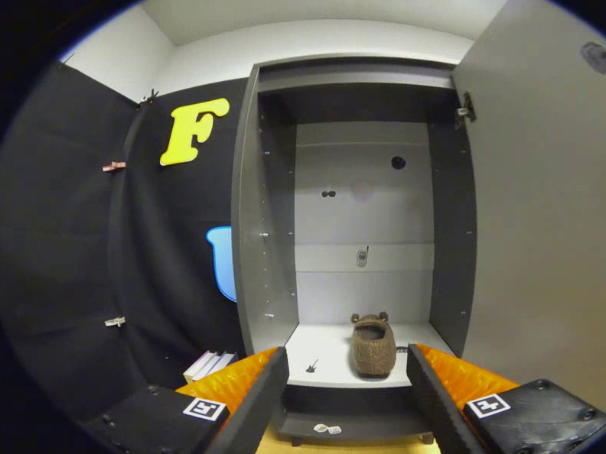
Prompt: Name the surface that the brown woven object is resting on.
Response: A white cabinet shelf

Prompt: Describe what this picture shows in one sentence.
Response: A gripper with two orange-padded fingers faces an open grey cabinet holding a brown woven basket-like object, with black fabric and colourful letters hanging to the left.

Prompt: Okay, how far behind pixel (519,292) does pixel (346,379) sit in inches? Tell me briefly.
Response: I'd say 4.7 inches.

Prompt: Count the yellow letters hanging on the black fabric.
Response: There is one yellow letter.

